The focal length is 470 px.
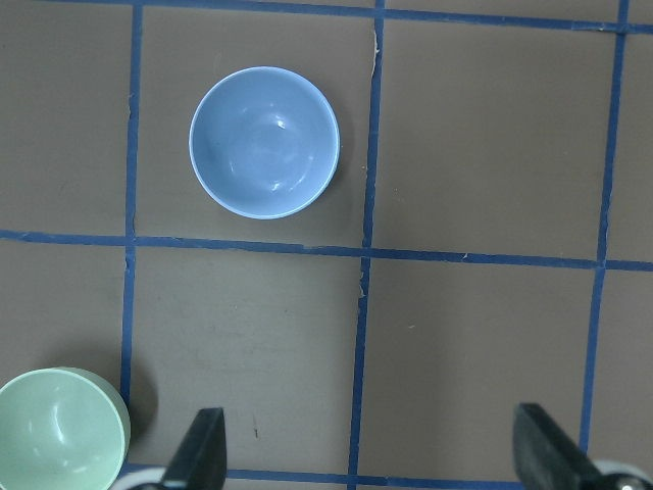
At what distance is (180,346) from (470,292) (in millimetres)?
305

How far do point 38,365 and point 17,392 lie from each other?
45 millimetres

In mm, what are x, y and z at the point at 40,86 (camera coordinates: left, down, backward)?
(291, -162, -474)

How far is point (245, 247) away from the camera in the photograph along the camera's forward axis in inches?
19.00

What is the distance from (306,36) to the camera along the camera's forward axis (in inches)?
18.59

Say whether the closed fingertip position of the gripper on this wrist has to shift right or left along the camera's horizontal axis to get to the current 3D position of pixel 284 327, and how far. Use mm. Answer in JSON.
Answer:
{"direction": "left", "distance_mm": 59}

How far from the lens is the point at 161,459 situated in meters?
0.497

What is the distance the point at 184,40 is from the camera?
47.2 centimetres

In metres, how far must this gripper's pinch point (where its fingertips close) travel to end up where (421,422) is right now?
0.365

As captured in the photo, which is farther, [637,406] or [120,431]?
[637,406]

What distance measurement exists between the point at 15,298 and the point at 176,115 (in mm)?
251

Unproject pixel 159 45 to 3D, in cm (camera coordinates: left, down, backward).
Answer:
(16.9, -20.1, -47.2)

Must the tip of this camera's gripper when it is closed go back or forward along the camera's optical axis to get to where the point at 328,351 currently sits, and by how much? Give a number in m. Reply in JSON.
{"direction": "forward", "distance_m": 0.329}

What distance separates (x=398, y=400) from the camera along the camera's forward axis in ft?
1.614

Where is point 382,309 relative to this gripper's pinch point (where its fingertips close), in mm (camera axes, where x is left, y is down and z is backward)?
(-42, 7, -327)

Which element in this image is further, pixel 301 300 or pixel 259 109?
pixel 301 300

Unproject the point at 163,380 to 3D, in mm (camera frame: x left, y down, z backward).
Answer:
(172, 138, -492)

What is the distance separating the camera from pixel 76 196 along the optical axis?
48.0 cm

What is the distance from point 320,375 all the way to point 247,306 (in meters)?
0.104

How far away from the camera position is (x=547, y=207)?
48.2 centimetres

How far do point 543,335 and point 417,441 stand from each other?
171mm

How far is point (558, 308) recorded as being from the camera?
48.7 cm

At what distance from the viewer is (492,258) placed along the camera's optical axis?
0.484m

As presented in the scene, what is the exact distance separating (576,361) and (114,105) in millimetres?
540

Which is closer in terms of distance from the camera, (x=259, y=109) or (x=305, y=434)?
(x=259, y=109)
